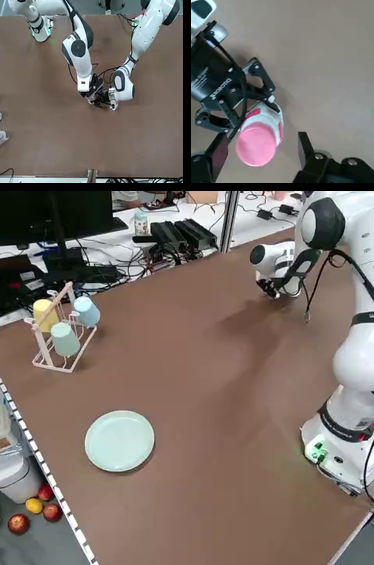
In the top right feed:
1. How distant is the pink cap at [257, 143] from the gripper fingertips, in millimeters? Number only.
9
